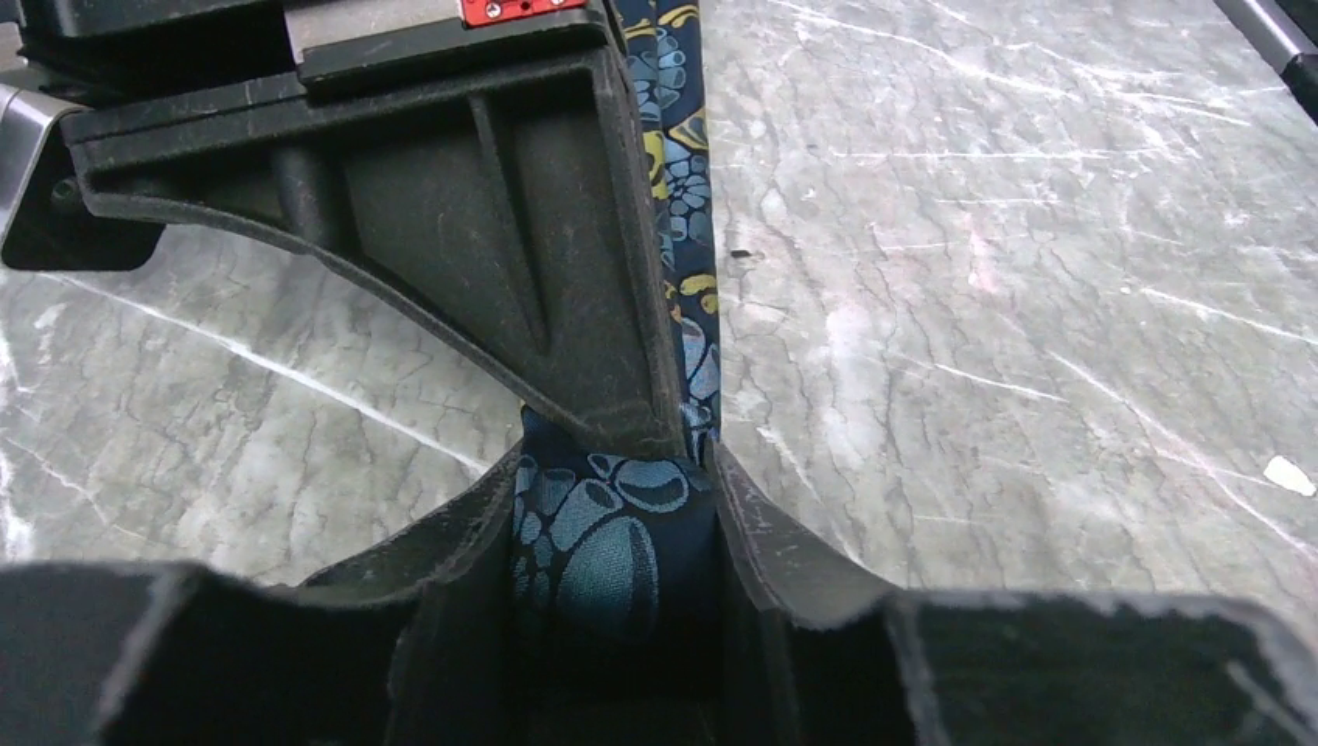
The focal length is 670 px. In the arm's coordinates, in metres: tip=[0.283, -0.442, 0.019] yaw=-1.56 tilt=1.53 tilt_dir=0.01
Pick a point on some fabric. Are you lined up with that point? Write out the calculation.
Fabric: at (616, 582)
Spot straight below the gripper: (629, 455)
Error right in the image ≈ 0.002 m
Error up in the image ≈ -0.039 m
Image right, in the arm's axes = (cos(yaw), sin(yaw)) = (cos(-1.56), sin(-1.56)) = (0.011, -1.000)
Image up, in the arm's axes = (-sin(yaw), cos(yaw)) = (1.000, 0.011)
Move = error right × image right + error up × image up = 0.002 × (0.011, -1.000) + (-0.039) × (1.000, 0.011) = (-0.039, -0.002) m
Goal = tip + move = (0.283, -0.442) + (-0.039, -0.002) = (0.244, -0.444) m
Length of the move = √((-0.039)² + (-0.002)²) = 0.039 m
Lined up (within 0.02 m)? 0.039 ≥ 0.02, so no
